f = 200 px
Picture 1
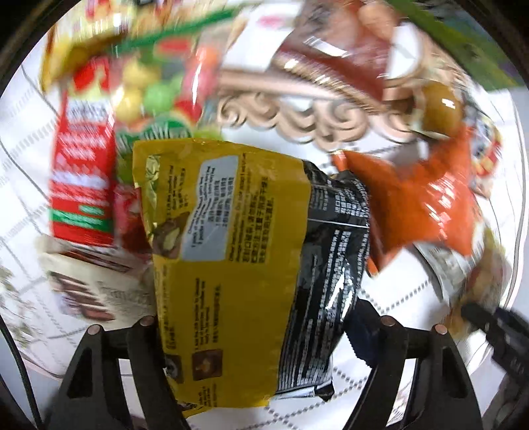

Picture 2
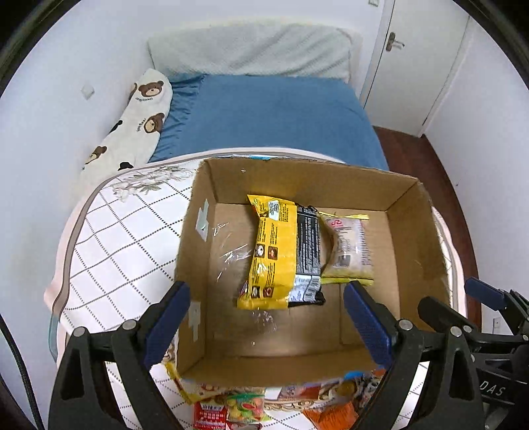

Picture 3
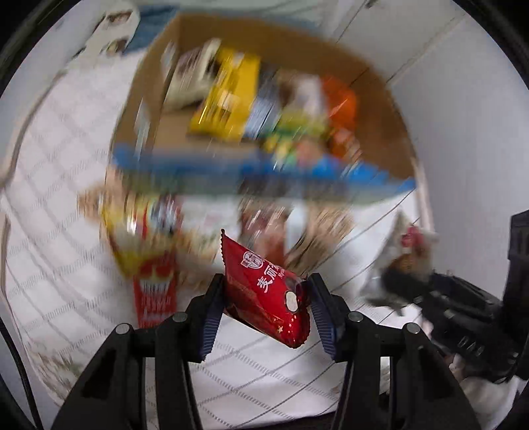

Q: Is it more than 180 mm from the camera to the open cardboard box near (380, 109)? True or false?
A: true
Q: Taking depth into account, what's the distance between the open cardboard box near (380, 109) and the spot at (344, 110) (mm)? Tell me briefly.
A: ~65 mm
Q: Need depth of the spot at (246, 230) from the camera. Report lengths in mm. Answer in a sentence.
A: It's 244 mm away.
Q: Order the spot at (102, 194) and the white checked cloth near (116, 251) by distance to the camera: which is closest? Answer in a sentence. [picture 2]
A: The white checked cloth near (116, 251) is closer to the camera.
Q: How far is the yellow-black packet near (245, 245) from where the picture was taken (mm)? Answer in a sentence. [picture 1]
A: The yellow-black packet near (245, 245) sits about 65 mm away.
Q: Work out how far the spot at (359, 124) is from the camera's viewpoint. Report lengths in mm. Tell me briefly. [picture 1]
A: About 121 mm.
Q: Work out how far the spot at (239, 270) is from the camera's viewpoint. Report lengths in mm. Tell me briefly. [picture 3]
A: 107 mm from the camera.
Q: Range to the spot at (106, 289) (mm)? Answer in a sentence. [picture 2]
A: It's roughly 228 mm from the lens.
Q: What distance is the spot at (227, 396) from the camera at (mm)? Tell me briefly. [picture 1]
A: Around 64 mm.
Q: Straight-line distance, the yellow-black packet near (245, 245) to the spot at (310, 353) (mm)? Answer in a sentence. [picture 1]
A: I get 59 mm.
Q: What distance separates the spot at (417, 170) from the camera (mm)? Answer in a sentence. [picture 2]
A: I'd say 1330 mm.
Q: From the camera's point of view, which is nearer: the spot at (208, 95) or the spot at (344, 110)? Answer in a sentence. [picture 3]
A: Pretty sure it's the spot at (208, 95).
